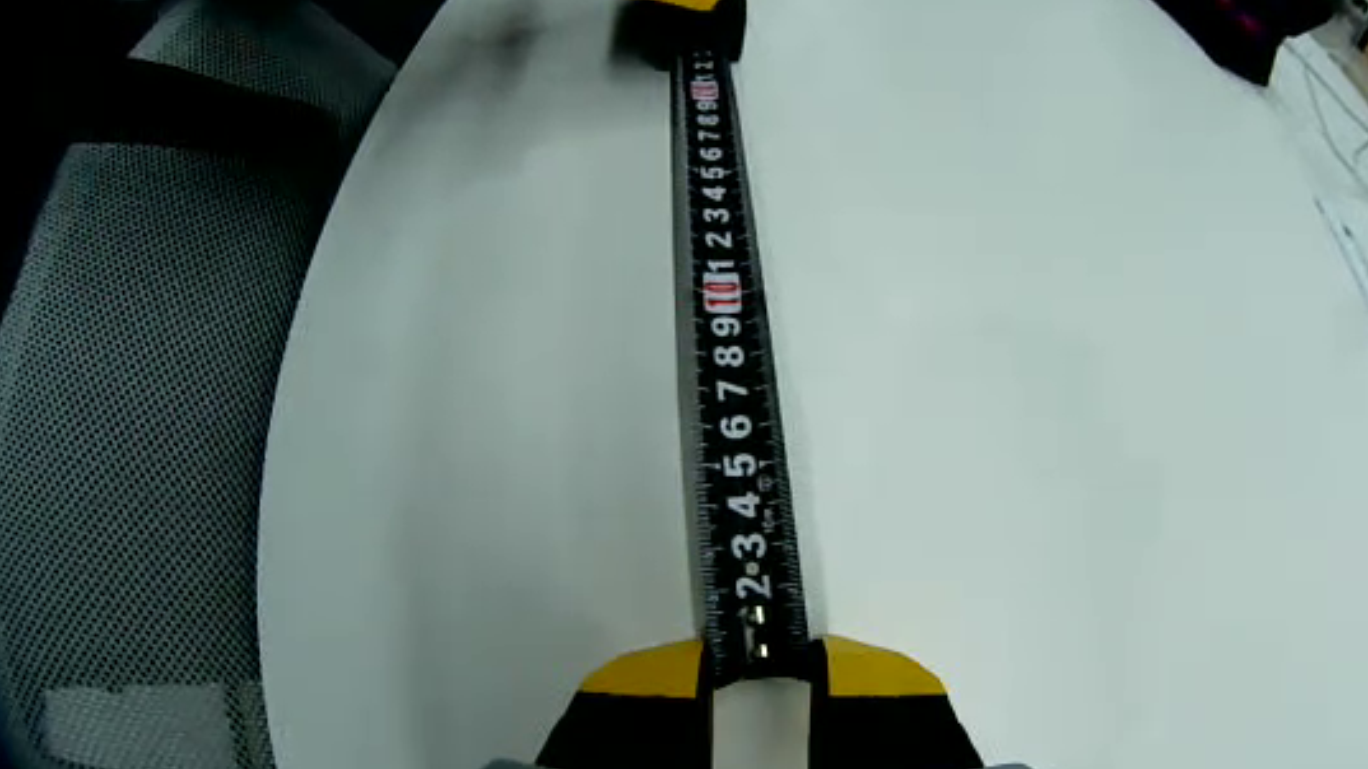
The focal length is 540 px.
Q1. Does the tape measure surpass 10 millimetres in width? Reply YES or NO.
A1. YES

